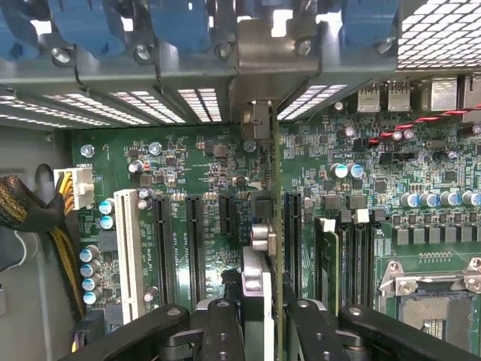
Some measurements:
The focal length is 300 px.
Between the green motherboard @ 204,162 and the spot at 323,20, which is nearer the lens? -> The spot at 323,20.
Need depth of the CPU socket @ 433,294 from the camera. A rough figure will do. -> Roughly 19 cm.
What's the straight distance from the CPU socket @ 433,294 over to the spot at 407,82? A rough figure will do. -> Roughly 14 cm.
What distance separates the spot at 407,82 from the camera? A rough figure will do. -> Roughly 17 cm.
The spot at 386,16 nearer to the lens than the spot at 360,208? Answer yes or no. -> Yes.
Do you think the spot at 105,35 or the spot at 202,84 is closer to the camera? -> The spot at 105,35.
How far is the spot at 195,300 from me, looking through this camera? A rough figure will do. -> Roughly 19 cm.
